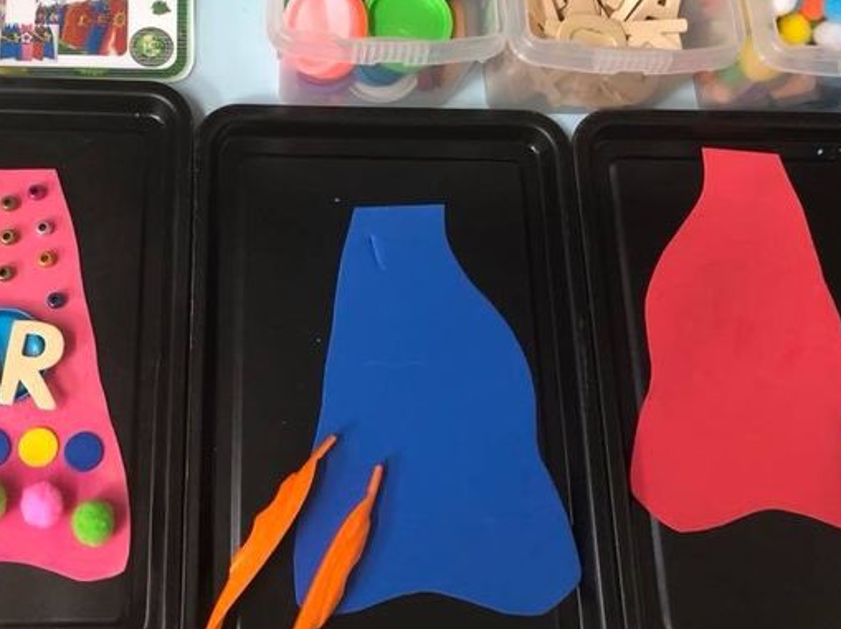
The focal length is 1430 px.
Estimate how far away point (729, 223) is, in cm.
82.9
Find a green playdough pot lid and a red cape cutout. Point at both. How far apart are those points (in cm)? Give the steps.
Green playdough pot lid: at (408, 10), depth ≈ 81.3 cm
Red cape cutout: at (747, 364), depth ≈ 79.7 cm
Gap in the image plane ≈ 27.4 cm
Depth gap = 81.3 - 79.7 = 1.6 cm
Total distance = sqrt(gap in the image plane^2 + depth gap^2) = sqrt(27.4^2 + 1.6^2) = 27.4 cm
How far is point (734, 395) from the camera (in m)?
0.790
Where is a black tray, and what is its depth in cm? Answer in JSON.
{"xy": [281, 373], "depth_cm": 77.5}
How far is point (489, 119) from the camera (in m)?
0.831
